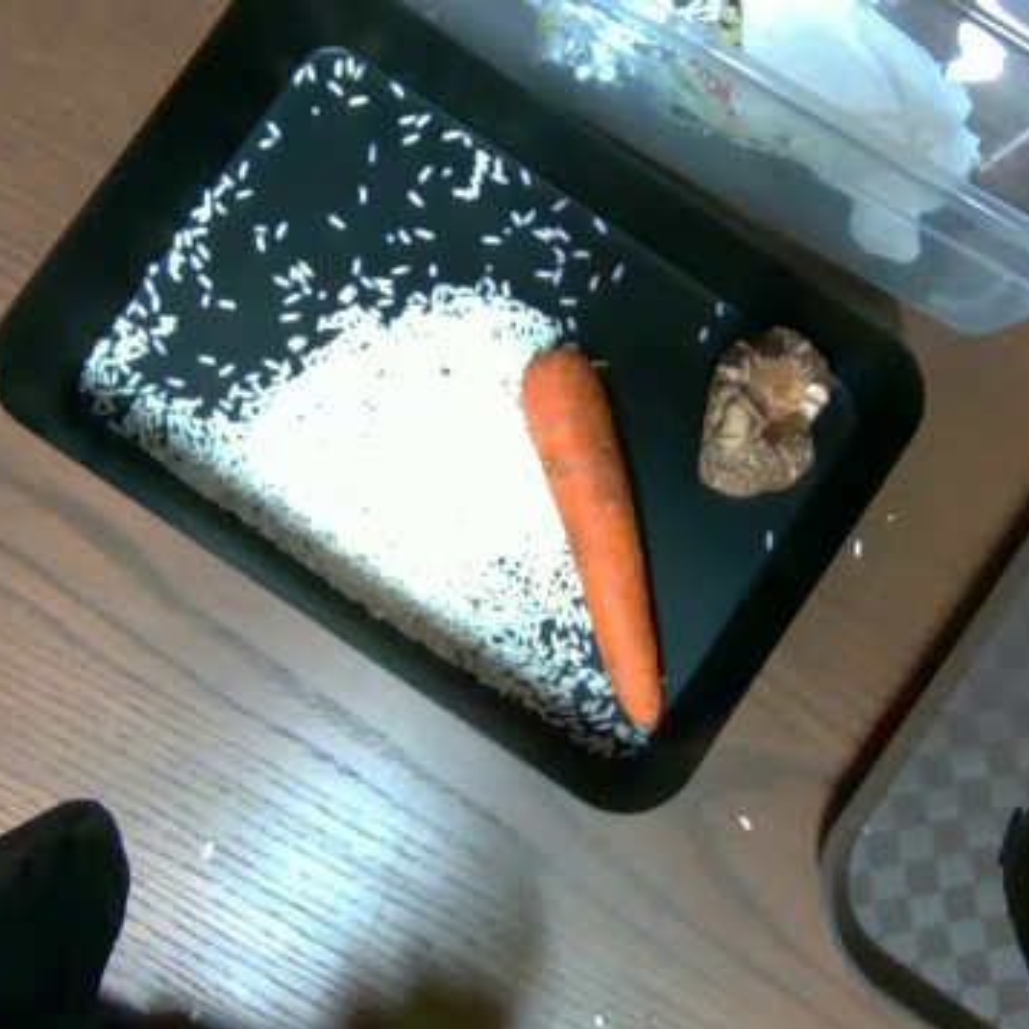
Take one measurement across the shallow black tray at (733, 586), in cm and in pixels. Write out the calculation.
Real span ~ 28.1 cm
Edges: (125, 154), (799, 607)
Apparent span = sqrt((799 - 125)**2 + (607 - 154)**2) = 812 px
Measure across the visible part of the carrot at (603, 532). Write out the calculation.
Real span ~ 13.5 cm
Edges: (549, 351), (659, 719)
Apparent span = sqrt((659 - 549)**2 + (719 - 351)**2) = 384 px
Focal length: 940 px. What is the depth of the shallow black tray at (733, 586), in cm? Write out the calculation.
Depth = focal length * real span / apparent span = 940 * 28.1 / 812 = 32.5 cm
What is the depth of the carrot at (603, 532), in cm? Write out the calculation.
Depth = focal length * real span / apparent span = 940 * 13.5 / 384 = 33.0 cm
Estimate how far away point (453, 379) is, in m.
0.348
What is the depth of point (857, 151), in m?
0.287
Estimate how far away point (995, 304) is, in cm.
32.0
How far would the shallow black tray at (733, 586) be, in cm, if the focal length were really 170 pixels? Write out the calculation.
Depth = focal length * real span / apparent span = 170 * 28.1 / 812 = 5.9 cm
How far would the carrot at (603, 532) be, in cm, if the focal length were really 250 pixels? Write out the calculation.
Depth = focal length * real span / apparent span = 250 * 13.5 / 384 = 8.8 cm
